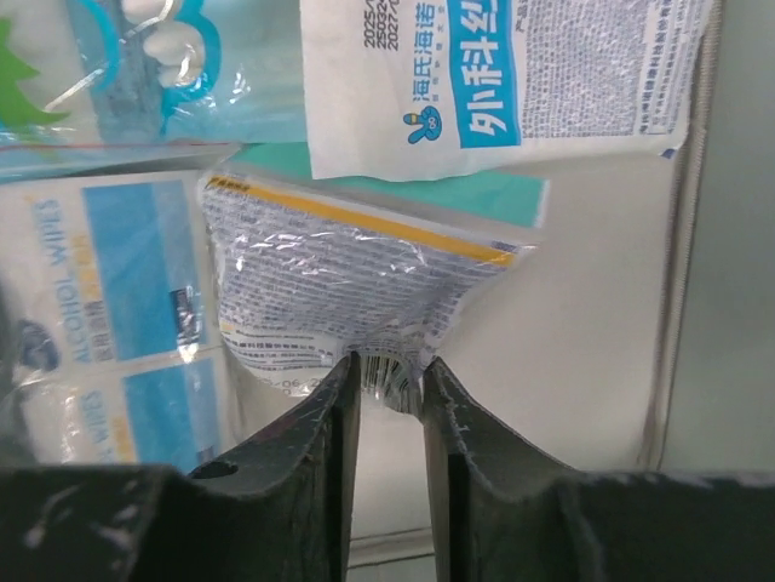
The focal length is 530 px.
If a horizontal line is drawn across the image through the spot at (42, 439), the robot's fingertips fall above it.
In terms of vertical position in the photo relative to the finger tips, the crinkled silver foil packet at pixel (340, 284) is further up.
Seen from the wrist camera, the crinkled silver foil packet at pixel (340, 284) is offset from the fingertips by 1.2 cm left.
